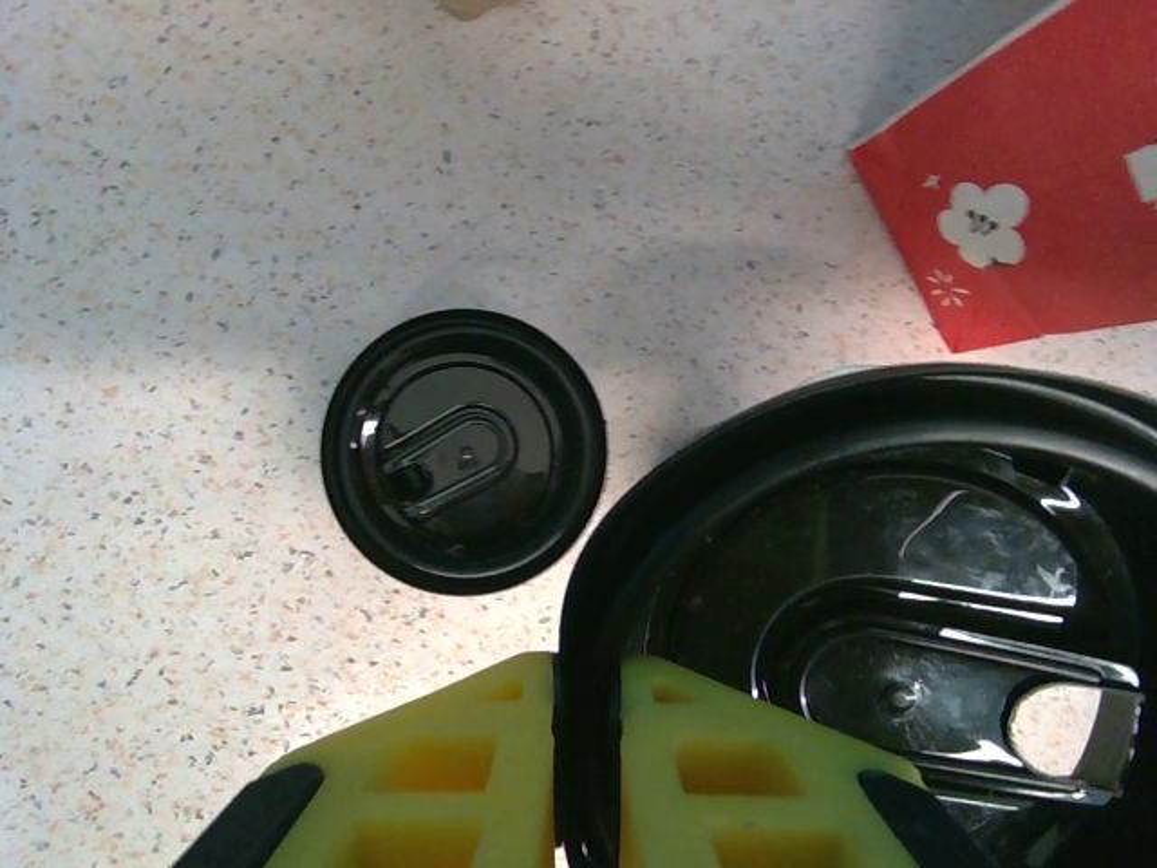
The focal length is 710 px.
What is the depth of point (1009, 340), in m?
0.29
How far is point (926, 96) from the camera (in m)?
0.27
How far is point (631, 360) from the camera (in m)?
0.29
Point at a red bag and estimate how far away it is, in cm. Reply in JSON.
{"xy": [1031, 181], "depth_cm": 24.9}
